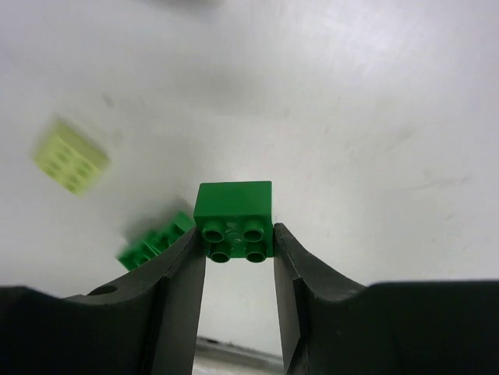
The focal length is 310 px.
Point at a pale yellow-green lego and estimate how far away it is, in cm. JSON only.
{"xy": [66, 155], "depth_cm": 21.9}
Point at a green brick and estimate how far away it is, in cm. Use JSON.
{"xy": [232, 211], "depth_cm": 12.8}
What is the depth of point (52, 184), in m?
0.249
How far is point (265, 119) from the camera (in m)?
0.228
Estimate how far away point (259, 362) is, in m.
0.333
